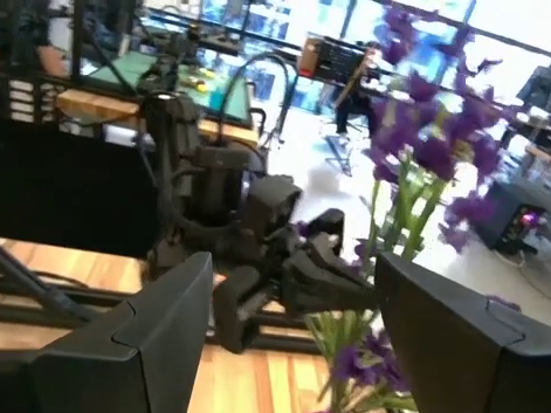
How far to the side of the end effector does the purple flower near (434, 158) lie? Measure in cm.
Right: 9.2 cm
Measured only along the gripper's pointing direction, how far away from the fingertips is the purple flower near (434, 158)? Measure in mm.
132 mm
